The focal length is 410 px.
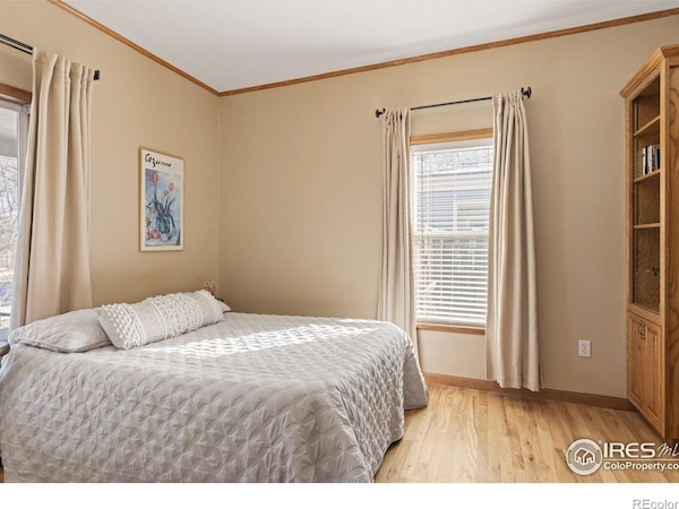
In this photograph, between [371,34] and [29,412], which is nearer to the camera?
[29,412]

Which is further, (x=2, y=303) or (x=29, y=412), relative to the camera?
(x=2, y=303)

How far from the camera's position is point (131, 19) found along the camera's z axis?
2791 millimetres

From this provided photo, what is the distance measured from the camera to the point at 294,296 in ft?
12.5

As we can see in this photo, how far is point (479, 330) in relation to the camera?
10.6 feet

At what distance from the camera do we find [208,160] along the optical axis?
3.94 m

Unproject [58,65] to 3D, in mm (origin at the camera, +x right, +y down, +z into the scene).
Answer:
(-1681, -1133, 2487)

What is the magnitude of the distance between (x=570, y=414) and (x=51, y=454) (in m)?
3.04

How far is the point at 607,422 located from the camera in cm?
266

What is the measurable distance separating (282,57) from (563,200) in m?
2.42

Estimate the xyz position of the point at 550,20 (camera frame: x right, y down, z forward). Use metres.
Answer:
(1.44, -1.60, 2.81)

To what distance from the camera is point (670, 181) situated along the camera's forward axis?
7.27 ft

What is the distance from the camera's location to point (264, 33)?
2964mm

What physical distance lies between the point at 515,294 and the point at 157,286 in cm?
277

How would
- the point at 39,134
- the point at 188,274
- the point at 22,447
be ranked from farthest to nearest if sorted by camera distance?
the point at 188,274 > the point at 39,134 > the point at 22,447

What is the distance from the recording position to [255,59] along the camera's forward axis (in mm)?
3369

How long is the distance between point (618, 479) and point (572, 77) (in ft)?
8.36

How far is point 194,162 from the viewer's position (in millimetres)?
3753

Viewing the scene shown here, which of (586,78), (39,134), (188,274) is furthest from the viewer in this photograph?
(188,274)

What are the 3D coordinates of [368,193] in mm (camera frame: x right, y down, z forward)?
(246, -516, 3523)

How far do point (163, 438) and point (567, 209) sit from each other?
2881 millimetres

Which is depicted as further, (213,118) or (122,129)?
(213,118)

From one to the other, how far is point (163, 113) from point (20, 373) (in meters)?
2.22
